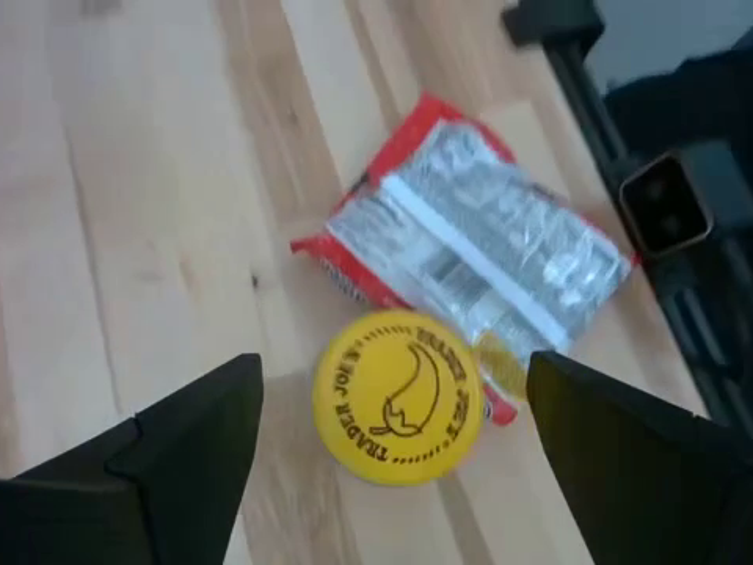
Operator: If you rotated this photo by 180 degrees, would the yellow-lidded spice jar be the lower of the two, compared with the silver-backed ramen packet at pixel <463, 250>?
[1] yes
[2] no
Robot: [2]
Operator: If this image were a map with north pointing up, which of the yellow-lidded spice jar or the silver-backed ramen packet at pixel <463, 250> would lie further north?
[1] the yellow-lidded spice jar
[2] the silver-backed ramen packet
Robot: [2]
